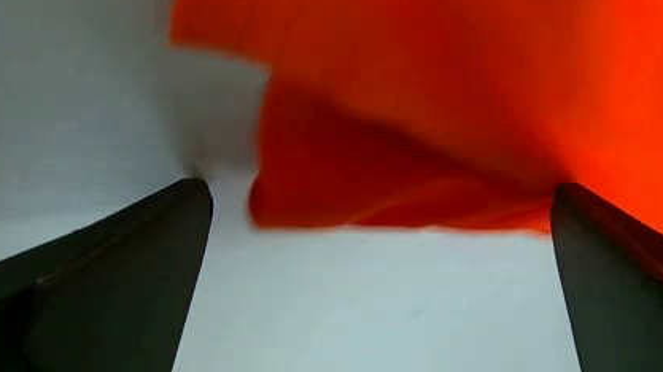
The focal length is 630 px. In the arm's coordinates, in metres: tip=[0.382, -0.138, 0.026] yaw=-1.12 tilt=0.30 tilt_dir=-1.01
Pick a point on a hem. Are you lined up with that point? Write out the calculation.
Hem: pixel (380, 191)
Going straight down, the gripper lands at: (376, 193)
Gap right in the picture: about 0.001 m
Gap up in the picture: about 0.000 m
Picture right, in the arm's axes = (cos(yaw), sin(yaw)) = (cos(-1.12), sin(-1.12)) = (0.436, -0.900)
Picture up, in the arm's axes = (-sin(yaw), cos(yaw)) = (0.900, 0.436)
Move = gap right * picture right + gap up * picture up = 0.001 * (0.436, -0.900) + 0.000 * (0.900, 0.436) = (0.000, -0.001) m
Goal = tip + move = (0.382, -0.138) + (0.000, -0.001) = (0.382, -0.139) m
Length of the move = sqrt(0.000^2 + (-0.001)^2) = 0.001 m
Lined up (within 0.02 m)? 0.001 < 0.02, so yes
